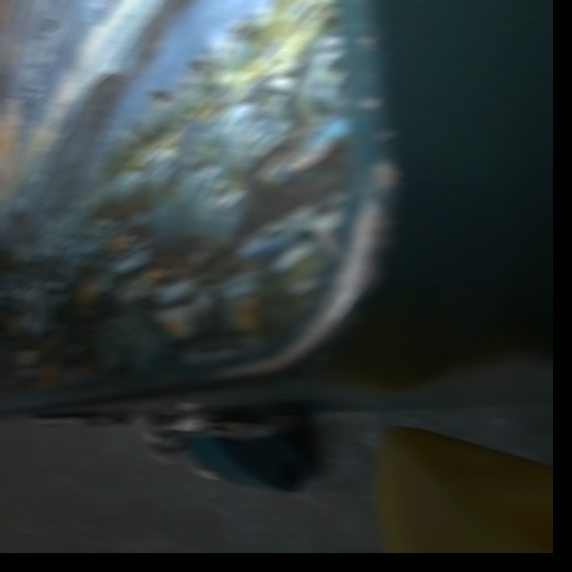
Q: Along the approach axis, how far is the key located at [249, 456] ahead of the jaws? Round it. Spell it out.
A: four centimetres
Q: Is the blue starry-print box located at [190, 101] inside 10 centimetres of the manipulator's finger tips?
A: yes
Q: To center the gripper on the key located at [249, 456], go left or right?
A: right
